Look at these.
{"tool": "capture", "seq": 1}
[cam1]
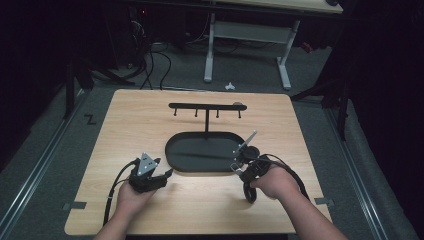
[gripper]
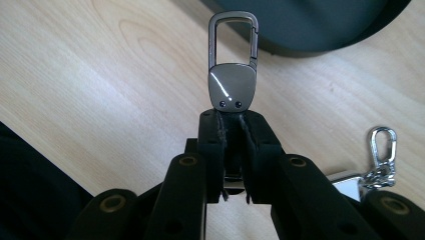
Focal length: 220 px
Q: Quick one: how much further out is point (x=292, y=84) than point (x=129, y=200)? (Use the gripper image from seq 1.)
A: 5.0 inches.
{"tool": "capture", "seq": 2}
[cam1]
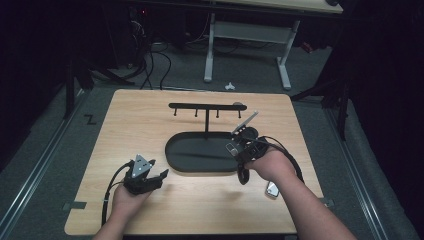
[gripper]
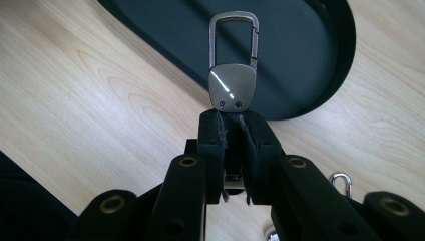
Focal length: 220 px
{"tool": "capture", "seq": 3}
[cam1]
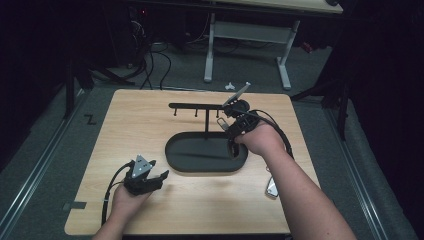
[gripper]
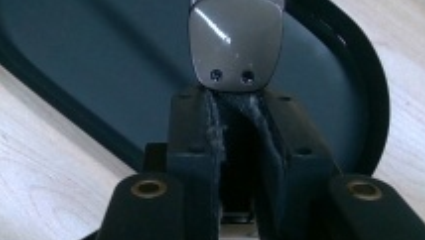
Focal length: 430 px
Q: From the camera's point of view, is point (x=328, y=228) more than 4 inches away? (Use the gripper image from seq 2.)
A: No.
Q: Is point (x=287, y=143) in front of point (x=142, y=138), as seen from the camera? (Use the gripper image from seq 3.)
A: Yes.
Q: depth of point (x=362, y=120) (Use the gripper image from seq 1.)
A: 7.3 inches.
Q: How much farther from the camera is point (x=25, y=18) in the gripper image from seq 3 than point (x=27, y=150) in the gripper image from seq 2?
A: 1.8 inches.
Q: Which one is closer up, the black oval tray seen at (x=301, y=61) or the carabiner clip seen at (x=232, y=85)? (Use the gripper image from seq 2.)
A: The carabiner clip.
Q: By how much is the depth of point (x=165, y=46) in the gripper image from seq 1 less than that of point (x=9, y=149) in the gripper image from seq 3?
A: 3.7 inches.
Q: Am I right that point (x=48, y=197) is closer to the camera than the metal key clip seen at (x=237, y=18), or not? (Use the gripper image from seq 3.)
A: No.
